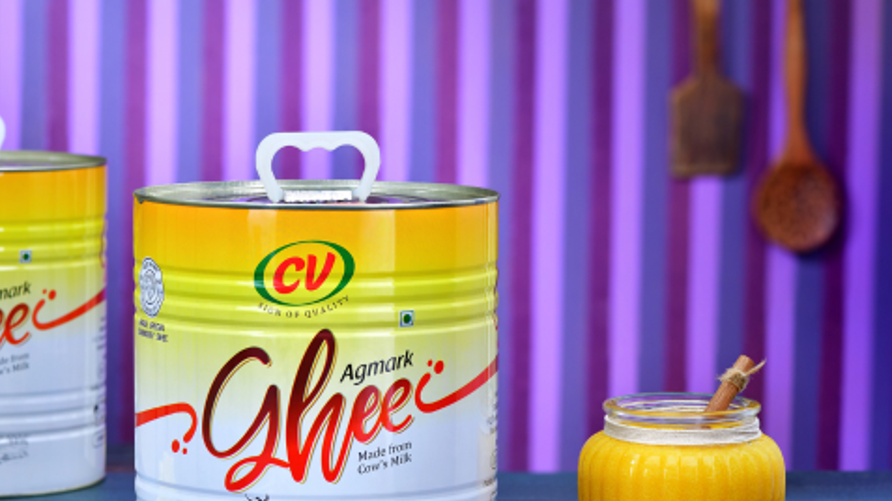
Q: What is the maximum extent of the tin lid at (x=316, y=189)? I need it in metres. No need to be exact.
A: 0.18
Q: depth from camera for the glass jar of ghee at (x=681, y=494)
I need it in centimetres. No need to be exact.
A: 135
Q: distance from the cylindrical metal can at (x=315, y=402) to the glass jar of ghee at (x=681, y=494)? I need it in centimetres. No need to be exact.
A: 20
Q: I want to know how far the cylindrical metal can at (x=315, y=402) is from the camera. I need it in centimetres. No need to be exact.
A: 126
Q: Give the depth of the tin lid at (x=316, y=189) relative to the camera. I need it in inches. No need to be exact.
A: 54
